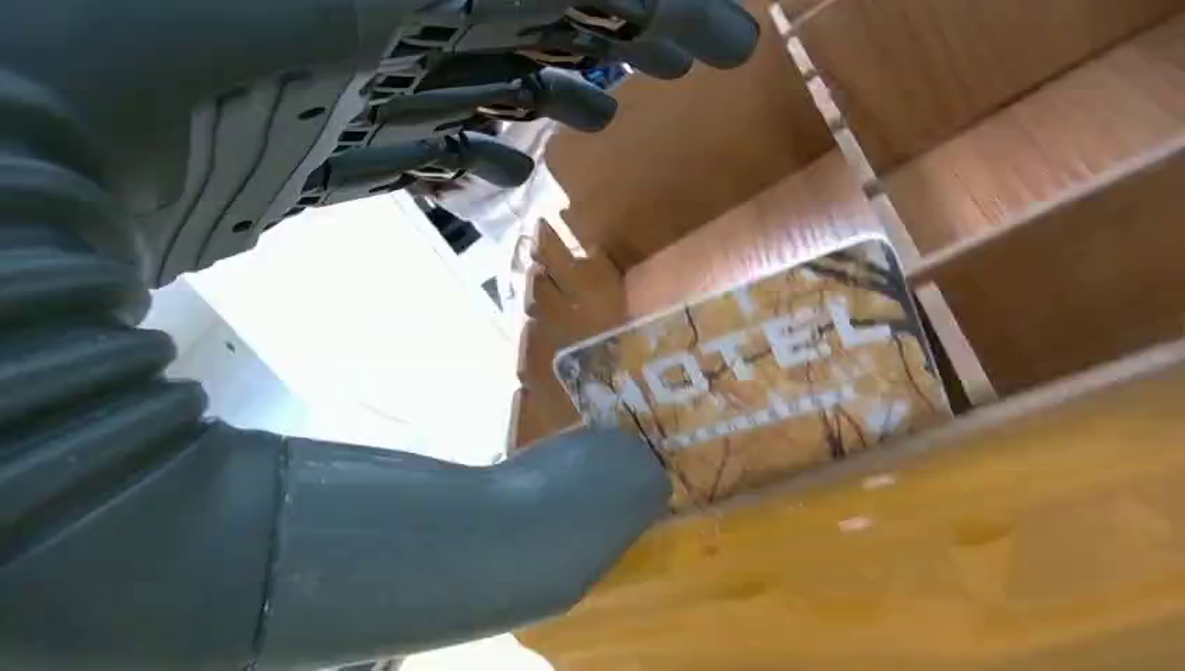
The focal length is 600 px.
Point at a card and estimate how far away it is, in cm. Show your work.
Pixel: (762, 371)
Opposite edges: (637, 425), (920, 319)
Apparent size = √((920 - 637)² + (425 - 319)²) = 302 px
Real size ≈ 4.6 cm
Distance = focal length · real size / apparent size = 600 · 4.6 / 302 = 9.1 cm
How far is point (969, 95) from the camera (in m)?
0.188
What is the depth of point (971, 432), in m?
0.083
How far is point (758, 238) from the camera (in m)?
0.226
